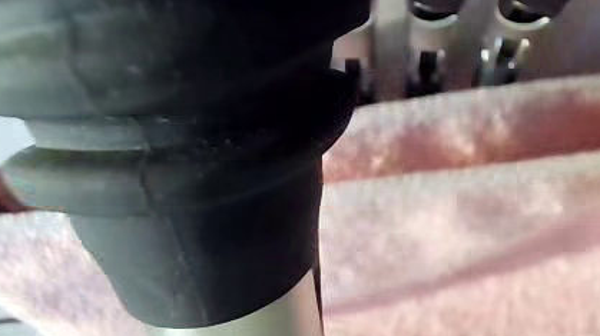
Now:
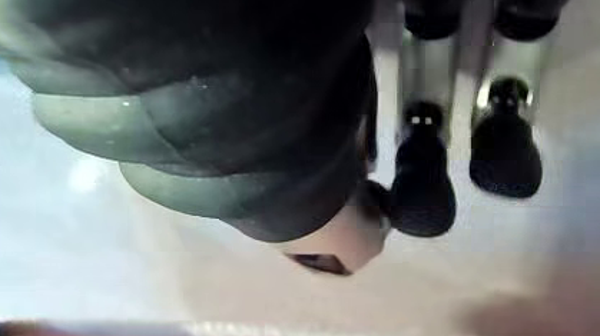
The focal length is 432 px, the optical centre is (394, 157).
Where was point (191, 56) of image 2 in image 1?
on the gripper
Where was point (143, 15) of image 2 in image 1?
on the gripper
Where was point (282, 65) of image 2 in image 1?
on the gripper
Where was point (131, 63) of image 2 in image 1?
on the gripper
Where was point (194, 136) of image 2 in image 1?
on the gripper
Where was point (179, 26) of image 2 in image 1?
on the gripper
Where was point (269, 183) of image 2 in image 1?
on the gripper
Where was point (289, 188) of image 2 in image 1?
on the gripper
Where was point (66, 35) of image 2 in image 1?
on the gripper
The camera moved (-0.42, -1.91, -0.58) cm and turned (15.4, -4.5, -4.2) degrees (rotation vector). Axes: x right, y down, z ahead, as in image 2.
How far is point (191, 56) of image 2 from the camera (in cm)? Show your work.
In image 1: it moves with the camera, so can't triangulate
Estimated depth ≈ 5.0 cm
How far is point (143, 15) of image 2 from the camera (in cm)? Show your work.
In image 1: it moves with the camera, so can't triangulate
Estimated depth ≈ 4.4 cm
